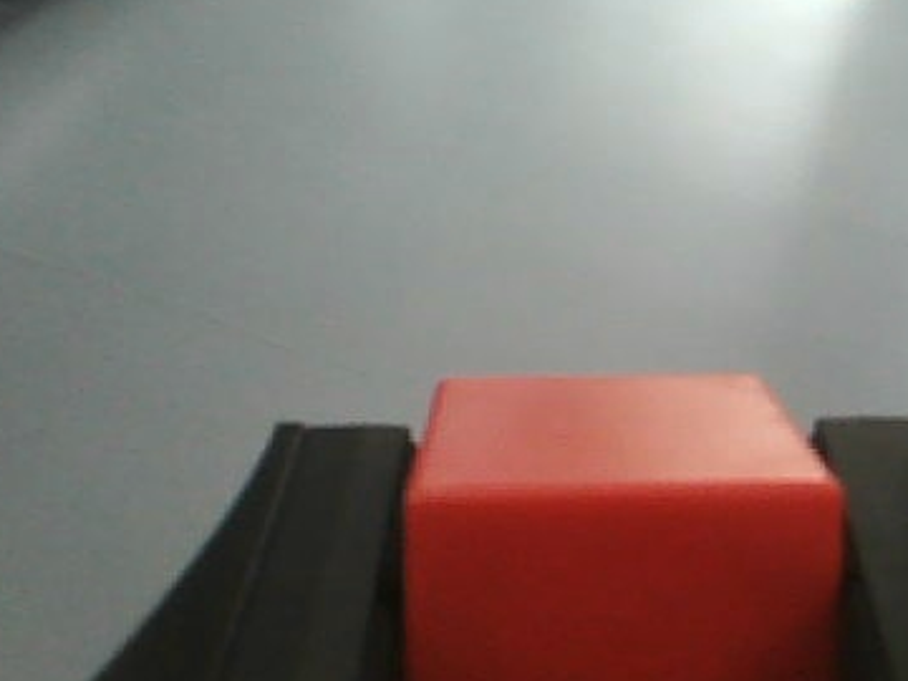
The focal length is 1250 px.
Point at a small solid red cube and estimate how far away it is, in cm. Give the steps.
Location: (626, 541)
Opposite edges: (407, 593), (836, 593)
Apparent size = 836 - 407 = 429 px
Actual size ~ 3.2 cm
Depth = focal length * actual size / apparent size = 1250 * 3.2 / 429 = 9.3 cm
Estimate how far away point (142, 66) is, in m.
2.15
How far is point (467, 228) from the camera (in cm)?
187.0
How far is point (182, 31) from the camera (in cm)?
226.2
